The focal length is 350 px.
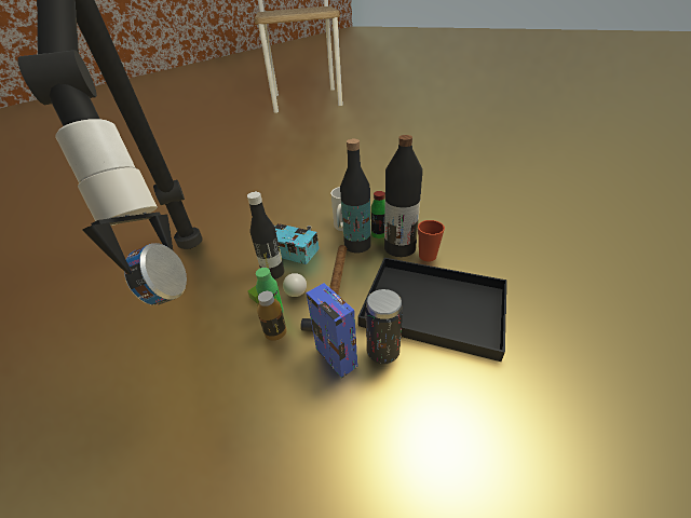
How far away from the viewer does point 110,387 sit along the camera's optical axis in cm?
68.4

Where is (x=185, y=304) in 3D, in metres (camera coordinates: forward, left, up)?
(0.851, 0.392, -0.112)

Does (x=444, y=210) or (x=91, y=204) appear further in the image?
(x=444, y=210)

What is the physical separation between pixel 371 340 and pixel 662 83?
2.557 metres

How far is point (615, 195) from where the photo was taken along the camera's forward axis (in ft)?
3.676

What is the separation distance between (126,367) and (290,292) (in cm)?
36.8

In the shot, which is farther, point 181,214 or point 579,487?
point 181,214

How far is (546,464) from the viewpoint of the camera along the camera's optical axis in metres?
0.536

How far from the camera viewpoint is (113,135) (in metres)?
0.464

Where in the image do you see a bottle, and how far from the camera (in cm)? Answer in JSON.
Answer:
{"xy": [355, 202], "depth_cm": 86.8}

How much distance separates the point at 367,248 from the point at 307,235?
0.172 meters

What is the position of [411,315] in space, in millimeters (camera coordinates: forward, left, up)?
(779, -148, -127)

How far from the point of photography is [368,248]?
979mm

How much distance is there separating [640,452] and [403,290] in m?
0.492

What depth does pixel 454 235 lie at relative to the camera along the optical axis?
1005mm

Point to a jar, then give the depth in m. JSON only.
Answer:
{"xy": [383, 326], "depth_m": 0.613}

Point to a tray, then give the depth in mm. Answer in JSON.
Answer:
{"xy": [447, 307], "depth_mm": 792}

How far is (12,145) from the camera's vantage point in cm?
185.8

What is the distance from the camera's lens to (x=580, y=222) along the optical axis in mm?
1018
